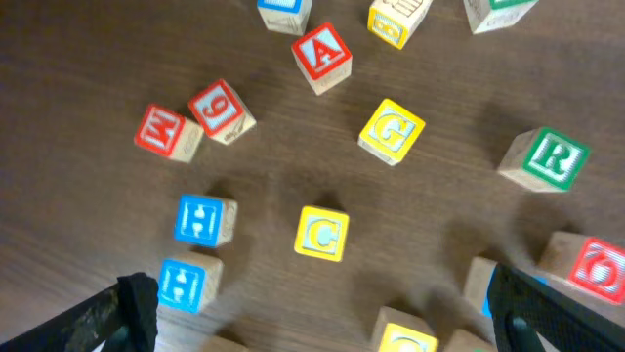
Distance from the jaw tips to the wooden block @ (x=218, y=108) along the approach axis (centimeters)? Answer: 14.3 centimeters
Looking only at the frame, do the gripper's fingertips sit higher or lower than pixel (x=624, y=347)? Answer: Higher
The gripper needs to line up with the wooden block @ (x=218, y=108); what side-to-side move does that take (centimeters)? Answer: Left: 6.4 centimeters
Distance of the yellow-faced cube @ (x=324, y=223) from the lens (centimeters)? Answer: 20.1 centimeters
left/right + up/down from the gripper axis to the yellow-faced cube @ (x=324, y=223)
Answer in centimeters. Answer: Right: 0.8 centimeters, then down: 4.3 centimeters
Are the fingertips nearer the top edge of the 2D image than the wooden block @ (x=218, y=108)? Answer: No
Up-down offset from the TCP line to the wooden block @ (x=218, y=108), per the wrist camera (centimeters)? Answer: Up: 1.9 centimeters
